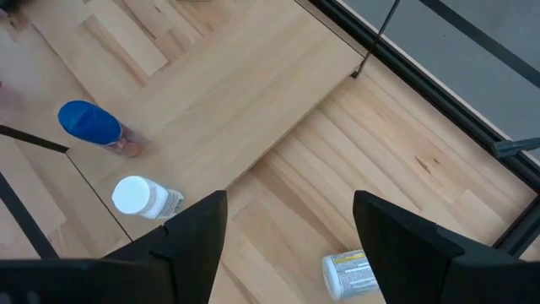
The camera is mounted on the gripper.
What's the distance between the gripper's fingertips and the white bottle at <143, 198>? Measure in mm. No need to be exact. Write numbers in words.

two hundred eighteen millimetres

